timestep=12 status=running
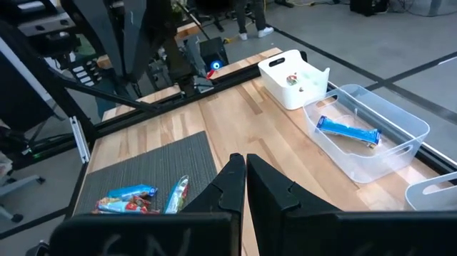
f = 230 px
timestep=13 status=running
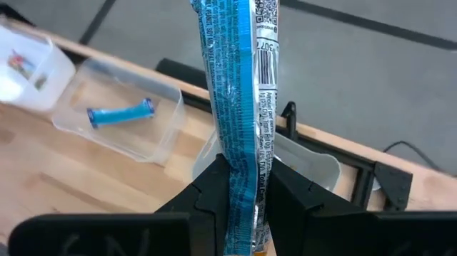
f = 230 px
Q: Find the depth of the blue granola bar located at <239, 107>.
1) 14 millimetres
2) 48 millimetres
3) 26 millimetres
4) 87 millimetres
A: 4
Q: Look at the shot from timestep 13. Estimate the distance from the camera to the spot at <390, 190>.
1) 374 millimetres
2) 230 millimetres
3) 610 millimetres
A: 1
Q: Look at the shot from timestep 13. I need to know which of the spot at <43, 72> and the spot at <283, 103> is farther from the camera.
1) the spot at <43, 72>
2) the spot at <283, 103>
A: 2
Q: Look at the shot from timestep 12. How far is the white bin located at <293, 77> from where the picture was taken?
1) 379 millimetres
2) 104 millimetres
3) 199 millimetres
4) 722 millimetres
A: 4
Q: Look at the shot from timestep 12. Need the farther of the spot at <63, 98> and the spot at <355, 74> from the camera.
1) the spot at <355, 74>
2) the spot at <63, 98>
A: 1
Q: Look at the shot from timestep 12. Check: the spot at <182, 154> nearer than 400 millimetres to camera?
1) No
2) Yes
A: 1
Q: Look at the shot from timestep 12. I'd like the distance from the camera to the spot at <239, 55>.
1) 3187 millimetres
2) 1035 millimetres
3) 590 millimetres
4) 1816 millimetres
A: 1
